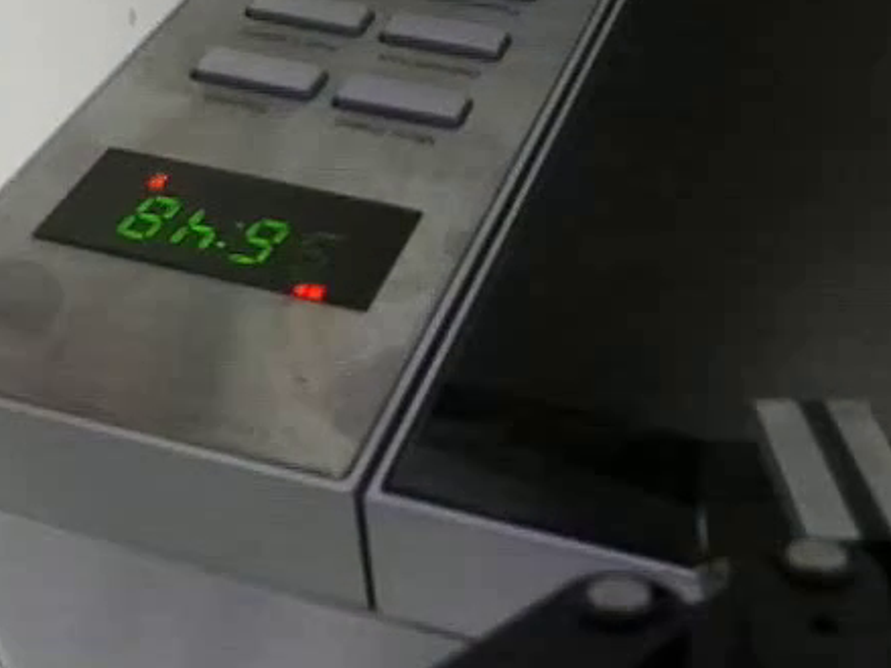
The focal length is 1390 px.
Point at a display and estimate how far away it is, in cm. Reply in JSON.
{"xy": [224, 224], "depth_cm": 21.6}
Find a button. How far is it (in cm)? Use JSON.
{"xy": [232, 68], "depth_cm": 24.6}
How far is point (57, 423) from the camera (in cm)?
18.8
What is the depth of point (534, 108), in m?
0.240
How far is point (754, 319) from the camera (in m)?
0.204
